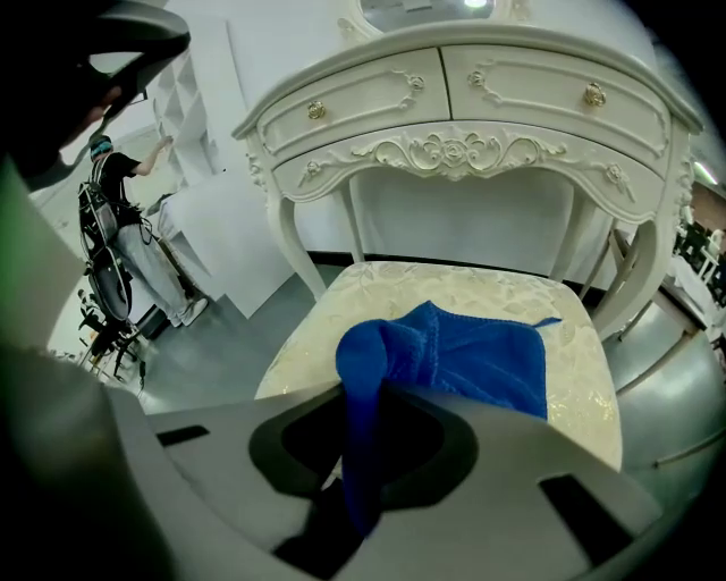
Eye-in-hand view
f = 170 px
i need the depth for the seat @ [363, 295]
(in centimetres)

The seat @ [363, 295] sits about 18.8 cm away.

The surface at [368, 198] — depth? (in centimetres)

71.7 cm, roughly.

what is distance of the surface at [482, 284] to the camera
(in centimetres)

The surface at [482, 284] sits about 16.5 cm away.

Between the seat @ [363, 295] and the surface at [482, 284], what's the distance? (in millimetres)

Around 132 mm, point to point.

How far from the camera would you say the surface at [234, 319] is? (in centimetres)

Maybe 92.4 cm.

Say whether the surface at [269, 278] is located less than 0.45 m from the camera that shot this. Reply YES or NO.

NO

